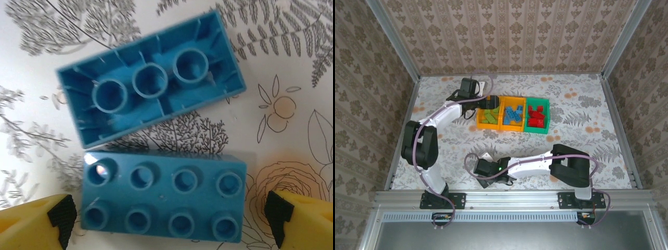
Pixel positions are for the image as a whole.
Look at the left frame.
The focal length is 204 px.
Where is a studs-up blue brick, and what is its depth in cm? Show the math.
Pixel: (164, 195)
Opposite edges: (82, 190), (244, 199)
Span in pixels = √((244 - 82)² + (199 - 190)²) = 162 px
Actual span ≈ 6.3 cm
Distance = focal length · actual span / span in pixels = 204 · 6.3 / 162 = 7.9 cm
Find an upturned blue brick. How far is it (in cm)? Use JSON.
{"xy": [150, 88], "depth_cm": 9.1}
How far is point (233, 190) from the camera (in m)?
0.076
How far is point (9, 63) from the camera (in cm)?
9.9
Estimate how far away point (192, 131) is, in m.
0.096
